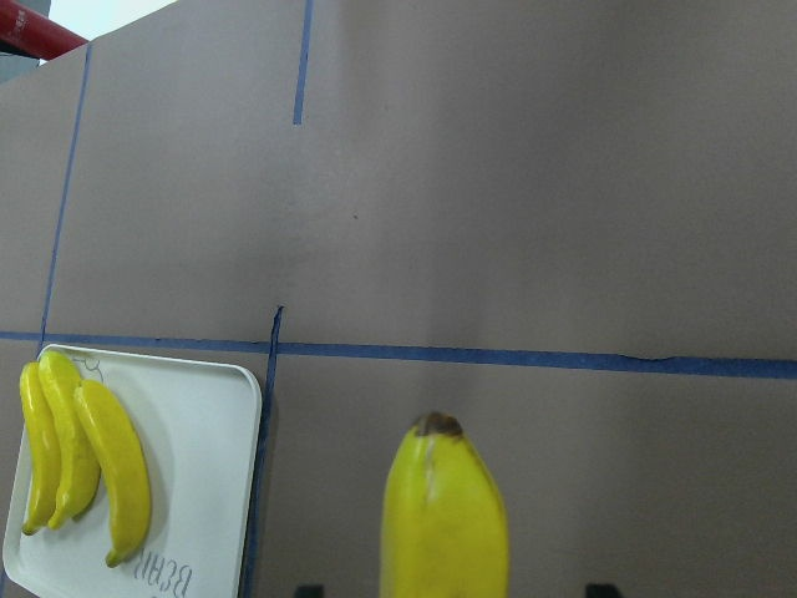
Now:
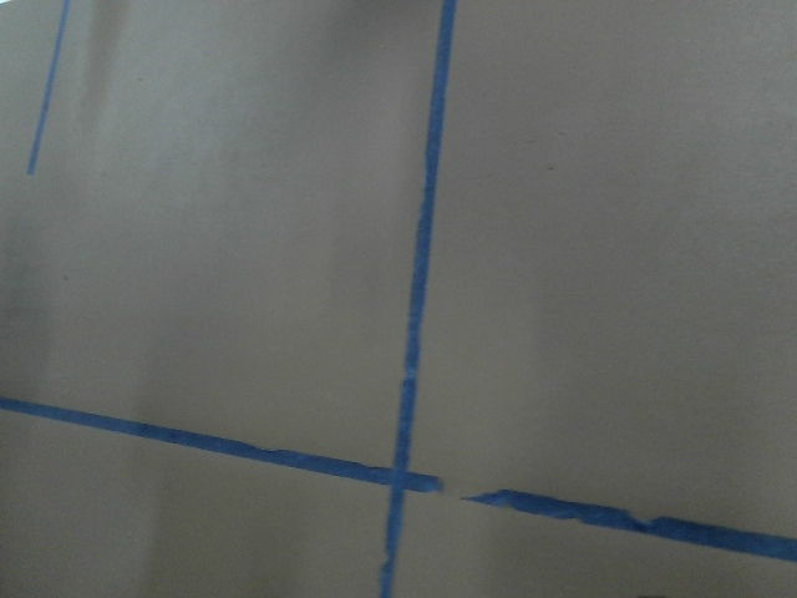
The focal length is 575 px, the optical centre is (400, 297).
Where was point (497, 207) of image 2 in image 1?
out of view
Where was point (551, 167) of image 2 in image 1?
out of view
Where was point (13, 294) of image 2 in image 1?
[294, 242]
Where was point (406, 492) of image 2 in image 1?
out of view
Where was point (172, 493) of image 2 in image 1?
[529, 416]
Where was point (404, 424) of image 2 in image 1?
out of view
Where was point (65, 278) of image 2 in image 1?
[355, 216]
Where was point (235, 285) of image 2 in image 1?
[578, 188]
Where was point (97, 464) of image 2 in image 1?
[425, 395]
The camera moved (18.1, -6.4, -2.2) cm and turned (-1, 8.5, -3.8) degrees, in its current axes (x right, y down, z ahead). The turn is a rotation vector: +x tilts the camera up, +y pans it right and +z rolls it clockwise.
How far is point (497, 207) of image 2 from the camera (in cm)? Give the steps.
Same point in image 1: out of view, so can't triangulate
Estimated depth ≈ 34.2 cm
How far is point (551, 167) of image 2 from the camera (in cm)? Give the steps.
Same point in image 1: out of view, so can't triangulate
Estimated depth ≈ 33.3 cm
